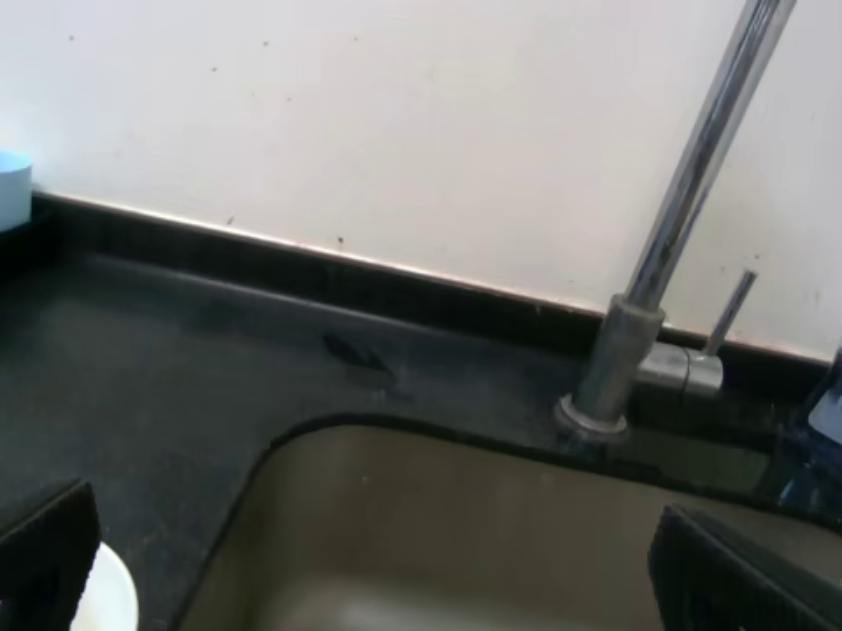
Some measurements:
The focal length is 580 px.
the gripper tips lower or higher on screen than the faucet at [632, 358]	lower
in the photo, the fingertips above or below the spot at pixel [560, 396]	below
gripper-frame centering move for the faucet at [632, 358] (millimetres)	right: 166 and down: 127
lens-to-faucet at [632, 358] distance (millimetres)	382
